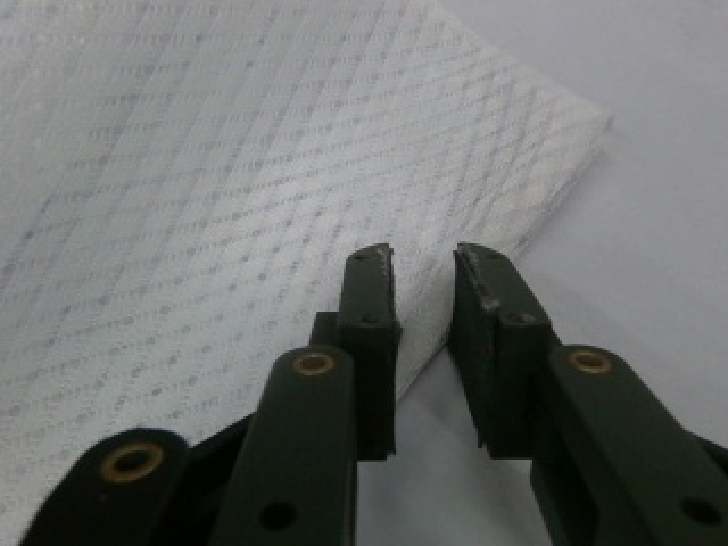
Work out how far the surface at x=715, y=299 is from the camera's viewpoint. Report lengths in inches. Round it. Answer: Approximately 4 in
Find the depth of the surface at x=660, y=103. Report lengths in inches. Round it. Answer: Approximately 5 in
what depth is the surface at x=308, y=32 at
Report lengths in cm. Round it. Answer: Approximately 16 cm
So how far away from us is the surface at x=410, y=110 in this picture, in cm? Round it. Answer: Approximately 14 cm
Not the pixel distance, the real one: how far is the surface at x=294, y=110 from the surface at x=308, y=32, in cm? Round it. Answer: Approximately 3 cm
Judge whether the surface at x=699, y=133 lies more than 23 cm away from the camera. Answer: No
